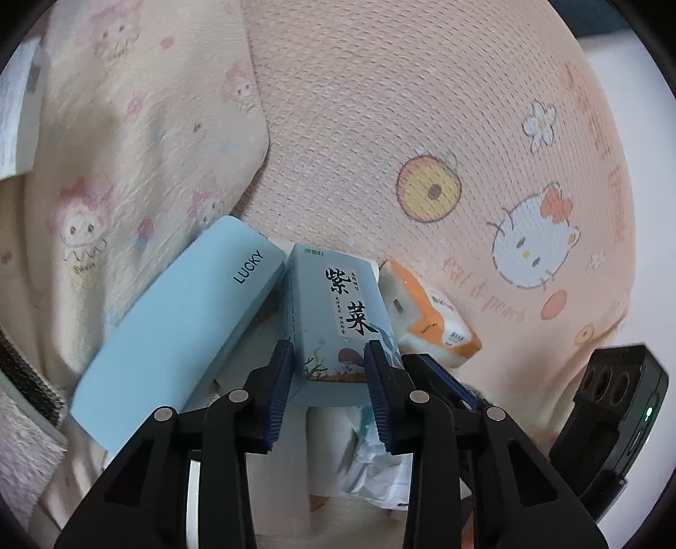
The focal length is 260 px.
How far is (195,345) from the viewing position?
0.110 m

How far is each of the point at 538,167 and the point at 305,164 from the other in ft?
0.798

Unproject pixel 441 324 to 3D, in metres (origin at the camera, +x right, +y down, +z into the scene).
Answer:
(0.087, 0.034, 0.192)

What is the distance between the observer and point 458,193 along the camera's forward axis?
0.214m

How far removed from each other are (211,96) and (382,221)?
17.6 centimetres

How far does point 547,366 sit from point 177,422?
1.969 ft

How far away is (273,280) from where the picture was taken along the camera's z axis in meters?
0.156

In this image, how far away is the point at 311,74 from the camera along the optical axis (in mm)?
155

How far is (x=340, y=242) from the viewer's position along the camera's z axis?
0.241 metres

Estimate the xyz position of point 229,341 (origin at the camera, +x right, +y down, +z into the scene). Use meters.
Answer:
(-0.054, 0.031, 0.124)

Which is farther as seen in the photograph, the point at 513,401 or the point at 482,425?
the point at 513,401

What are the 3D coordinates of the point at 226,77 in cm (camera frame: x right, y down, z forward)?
(-6.9, -13.1, 11.7)

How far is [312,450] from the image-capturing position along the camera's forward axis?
0.160 m

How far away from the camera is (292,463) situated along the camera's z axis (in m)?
0.146

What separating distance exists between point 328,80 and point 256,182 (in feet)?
0.360

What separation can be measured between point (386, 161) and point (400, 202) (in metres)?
0.041

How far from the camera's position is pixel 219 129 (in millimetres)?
132

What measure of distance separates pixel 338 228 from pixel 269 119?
116mm

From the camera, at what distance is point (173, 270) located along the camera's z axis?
12.1 centimetres

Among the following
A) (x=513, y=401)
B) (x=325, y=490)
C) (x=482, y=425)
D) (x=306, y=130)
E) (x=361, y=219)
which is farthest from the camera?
(x=513, y=401)

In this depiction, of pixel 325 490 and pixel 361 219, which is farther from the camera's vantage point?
pixel 361 219

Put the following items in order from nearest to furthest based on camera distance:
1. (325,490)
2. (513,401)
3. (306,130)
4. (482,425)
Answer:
1. (482,425)
2. (325,490)
3. (306,130)
4. (513,401)

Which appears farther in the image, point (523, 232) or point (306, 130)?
point (523, 232)
